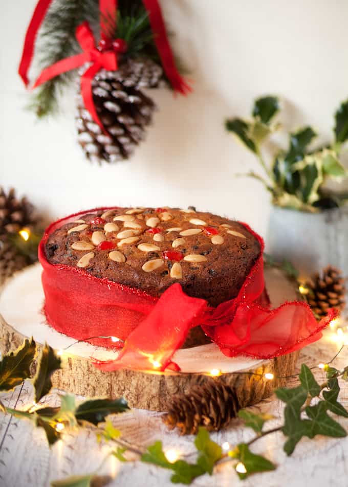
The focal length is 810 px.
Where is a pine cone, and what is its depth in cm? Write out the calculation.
Position in the image: (118, 111)
Endpoints: (92, 161), (144, 60)
Apparent span = √((144 − 92)² + (161 − 60)²) = 114 px
Real span ≈ 11.6 cm
Distance from the camera = focal length × real span / apparent span = 810 × 11.6 / 114 = 82.4 cm
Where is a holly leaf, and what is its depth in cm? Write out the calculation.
Position in the image: (45, 372)
Endpoints: (37, 402), (50, 347)
Apparent span = √((50 − 37)² + (402 − 347)²) = 57 px
Real span ≈ 4.6 cm
Distance from the camera = focal length × real span / apparent span = 810 × 4.6 / 57 = 65.4 cm
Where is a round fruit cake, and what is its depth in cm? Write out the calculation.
Position in the image: (159, 250)
Endpoints: (47, 240), (254, 260)
Apparent span = √((254 − 47)² + (260 − 240)²) = 208 px
Real span ≈ 18.6 cm
Distance from the camera = focal length × real span / apparent span = 810 × 18.6 / 208 = 72.4 cm
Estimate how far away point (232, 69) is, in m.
0.883
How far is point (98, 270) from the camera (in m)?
0.697
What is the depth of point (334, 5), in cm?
83.8
